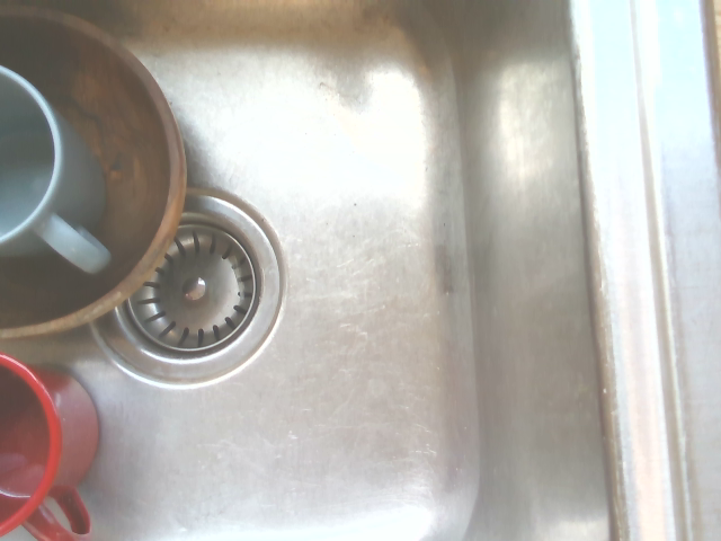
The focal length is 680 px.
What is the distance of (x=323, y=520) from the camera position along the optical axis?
377 mm

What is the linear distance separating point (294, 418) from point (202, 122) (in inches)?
6.95

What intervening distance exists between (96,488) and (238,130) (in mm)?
214

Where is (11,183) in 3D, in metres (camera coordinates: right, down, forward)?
(-0.190, -0.044, 0.375)

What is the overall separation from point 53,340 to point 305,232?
0.152 m

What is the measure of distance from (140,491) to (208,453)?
42mm

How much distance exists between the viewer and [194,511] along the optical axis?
1.237 ft

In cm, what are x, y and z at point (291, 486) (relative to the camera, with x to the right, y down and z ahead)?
(-3.9, 12.2, 37.8)

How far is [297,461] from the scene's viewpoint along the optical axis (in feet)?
1.244

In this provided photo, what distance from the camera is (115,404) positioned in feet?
1.250

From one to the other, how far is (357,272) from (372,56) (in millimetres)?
125

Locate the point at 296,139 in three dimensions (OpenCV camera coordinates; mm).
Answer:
(-37, -72, 393)

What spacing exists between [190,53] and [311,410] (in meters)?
0.216

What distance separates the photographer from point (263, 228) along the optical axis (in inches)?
15.35

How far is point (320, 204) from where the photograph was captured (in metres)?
0.391

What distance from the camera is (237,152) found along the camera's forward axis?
0.392 m

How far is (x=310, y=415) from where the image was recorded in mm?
381

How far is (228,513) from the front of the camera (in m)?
0.377
